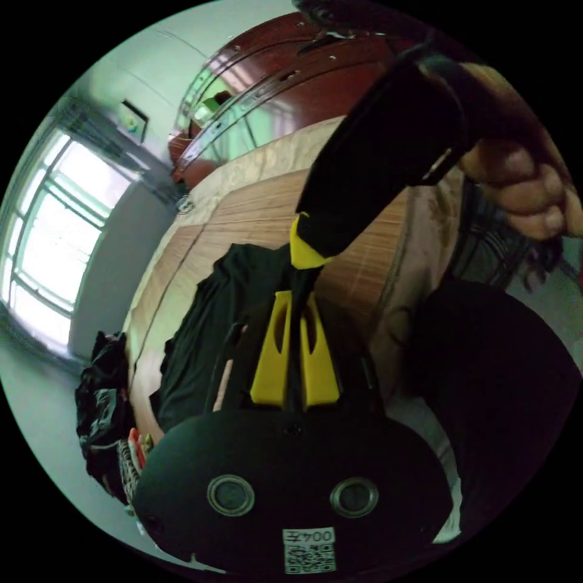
the spot at x=189, y=206 range from camera - 103.8 centimeters
foreground pick, the spot at x=435, y=294 vs the spot at x=234, y=147 - The spot at x=435, y=294
the spot at x=150, y=241 camera depth - 149.8 centimeters
depth of the spot at x=423, y=272 - 20.0 centimeters
